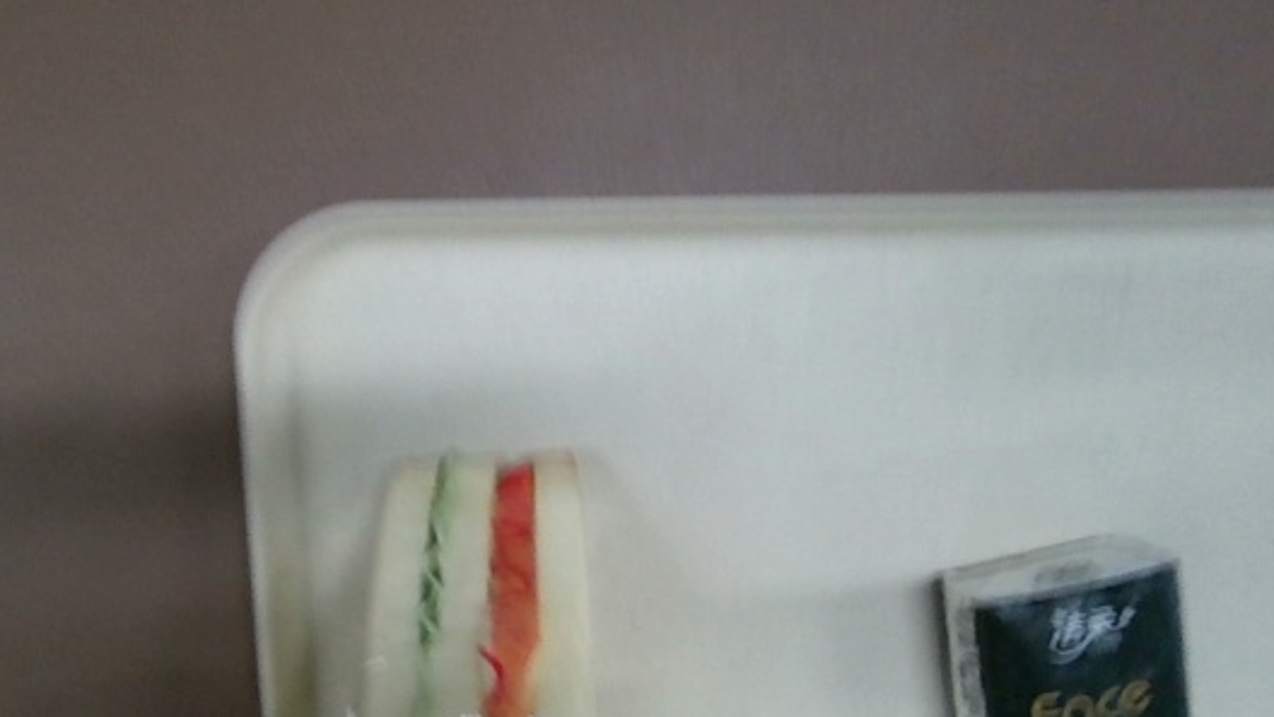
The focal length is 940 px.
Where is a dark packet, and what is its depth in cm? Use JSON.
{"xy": [1065, 631], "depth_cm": 25.0}
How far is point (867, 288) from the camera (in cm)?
24.8
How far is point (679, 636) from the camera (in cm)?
25.9
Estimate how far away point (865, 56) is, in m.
0.239
